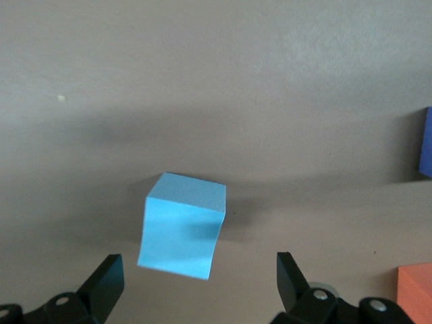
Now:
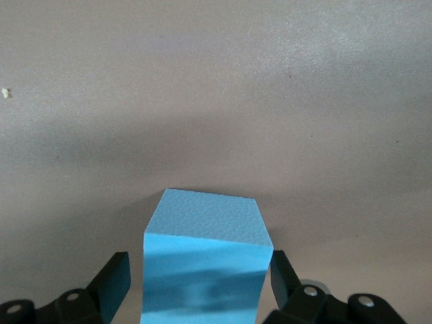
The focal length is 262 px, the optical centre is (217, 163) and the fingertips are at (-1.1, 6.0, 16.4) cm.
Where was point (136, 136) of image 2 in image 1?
[151, 125]
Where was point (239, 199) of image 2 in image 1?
[214, 184]
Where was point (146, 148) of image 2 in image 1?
[157, 136]
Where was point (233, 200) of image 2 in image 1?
[210, 184]
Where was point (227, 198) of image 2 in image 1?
[206, 182]
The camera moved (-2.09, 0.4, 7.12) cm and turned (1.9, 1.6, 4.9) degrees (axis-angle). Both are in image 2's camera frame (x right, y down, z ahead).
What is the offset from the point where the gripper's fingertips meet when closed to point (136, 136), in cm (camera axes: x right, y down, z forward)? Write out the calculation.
Match in image 1: (151, 125)
Lens distortion: too large to triangulate
Estimated depth ≈ 16.2 cm
Right of the camera = (x - centre x) * depth / focal length = (136 - 217) * 16.2 / 262 = -5.0 cm
Down from the camera = (y - centre y) * depth / focal length = (136 - 163) * 16.2 / 262 = -1.7 cm
Offset = (right, down, depth) - fingertips = (-5.0, -1.7, 16.2) - (-1.1, 6.0, 16.4) = (-3.9, -7.7, -0.2) cm
Between the fingers? no
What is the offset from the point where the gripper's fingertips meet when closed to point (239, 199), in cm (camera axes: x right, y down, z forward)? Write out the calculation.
Match in image 1: (214, 184)
Lens distortion: small
With the camera's turn undone = (214, 184) rotated by (-1.9, -1.6, -4.9) degrees = (209, 193)
Shift in x = 209 - 239 = -30 px
Pixels from centre = 209 - 217 = -8 px
Depth = (focal length * move right - pixels from centre * move ahead) / shift = (262 * (-2.09) - (-8) * 7.12) / (-30) = (-547.58 - (-56.96)) / (-30) = -490.62 / (-30) = 16.4 cm
Right of the camera = (x - centre x) * depth / focal length = (239 - 217) * 16.4 / 262 = 1.4 cm
Down from the camera = (y - centre y) * depth / focal length = (199 - 163) * 16.4 / 262 = 2.3 cm
Offset = (right, down, depth) - fingertips = (1.4, 2.3, 16.4) - (-1.1, 6.0, 16.4) = (2.5, -3.7, 0.0) cm
Between the fingers? no
